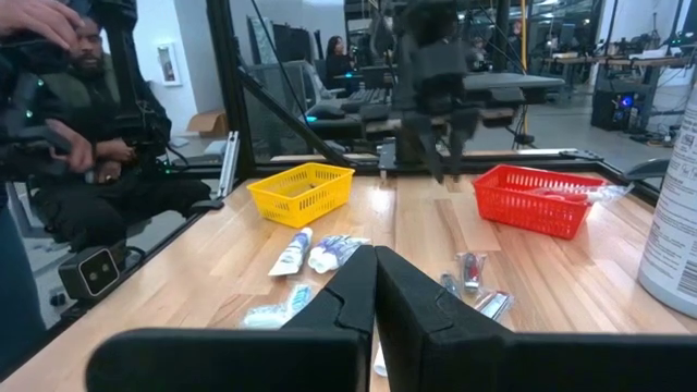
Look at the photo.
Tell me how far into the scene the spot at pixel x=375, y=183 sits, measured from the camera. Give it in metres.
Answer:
0.713 m
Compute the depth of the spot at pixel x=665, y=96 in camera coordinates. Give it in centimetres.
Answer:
413.4 cm
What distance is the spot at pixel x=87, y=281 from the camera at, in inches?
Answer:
15.1 in
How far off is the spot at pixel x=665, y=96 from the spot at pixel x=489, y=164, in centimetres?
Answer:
499.7 cm
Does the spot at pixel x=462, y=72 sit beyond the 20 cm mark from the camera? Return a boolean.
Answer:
true
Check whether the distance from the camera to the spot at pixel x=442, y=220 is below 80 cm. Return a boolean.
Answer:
true
